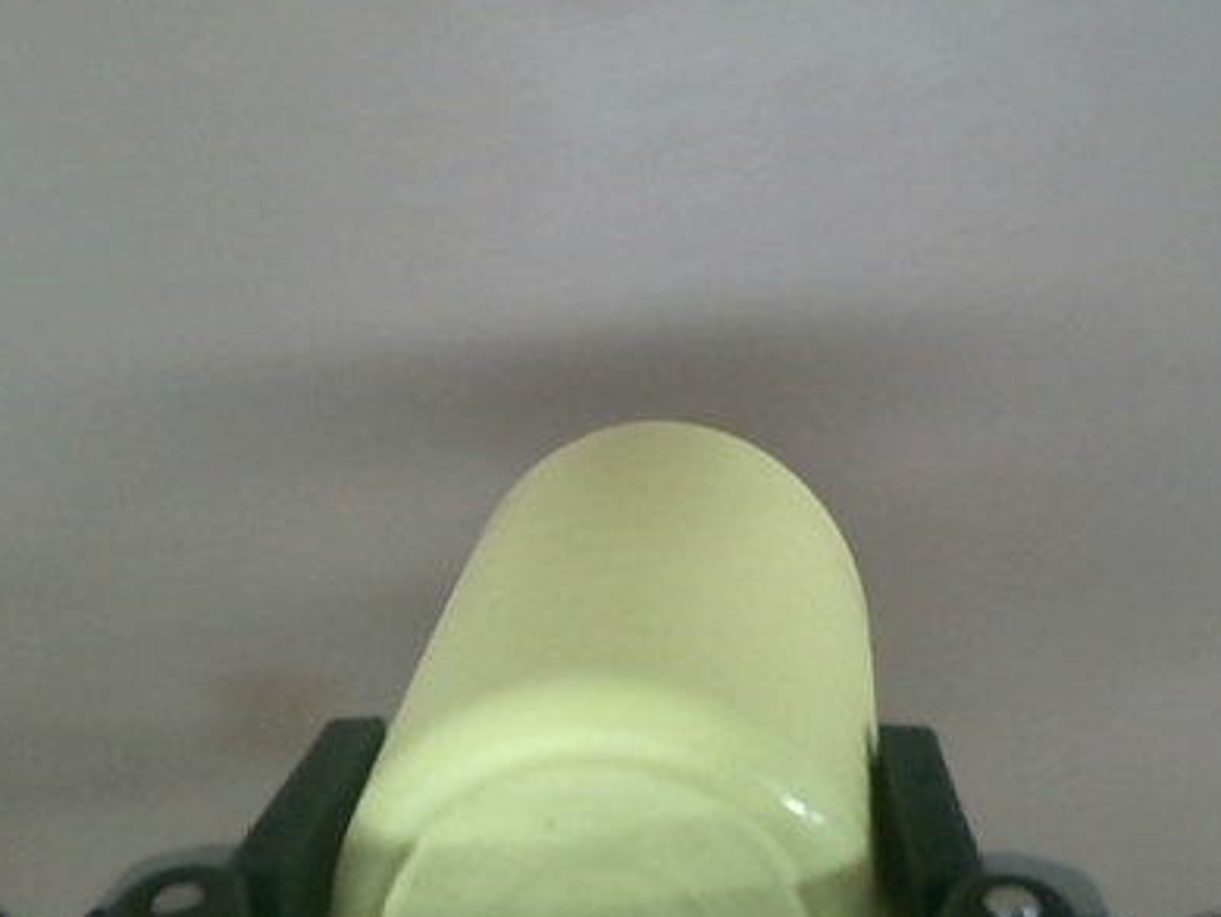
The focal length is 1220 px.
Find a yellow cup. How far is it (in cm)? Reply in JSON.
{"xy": [602, 874], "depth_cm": 11.8}
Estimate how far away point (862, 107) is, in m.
0.314
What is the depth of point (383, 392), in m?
0.321
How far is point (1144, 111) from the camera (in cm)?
31.4
